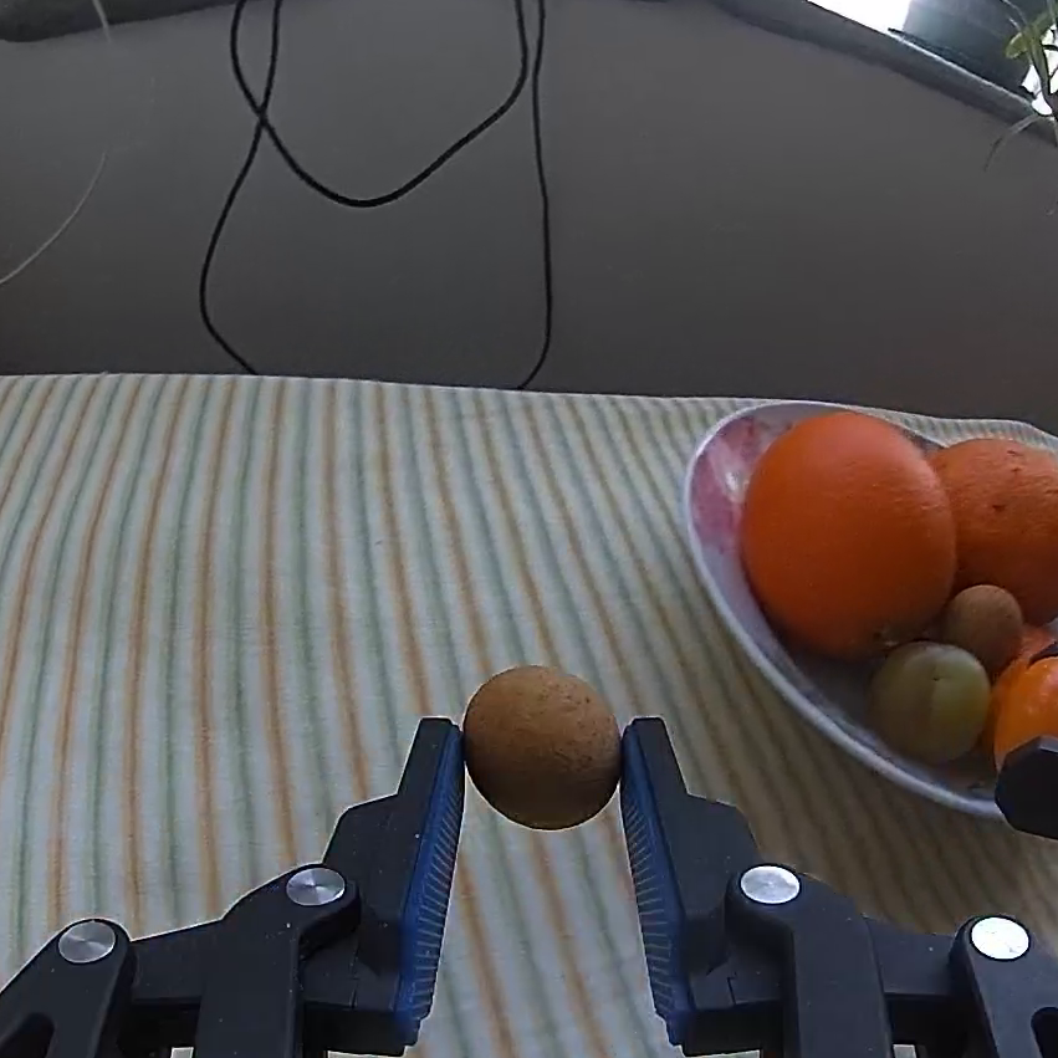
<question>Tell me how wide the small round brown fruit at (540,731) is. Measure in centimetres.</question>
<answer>Approx. 2.4 centimetres.</answer>
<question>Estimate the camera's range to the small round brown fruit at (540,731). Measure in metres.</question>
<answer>Approx. 0.114 metres.</answer>
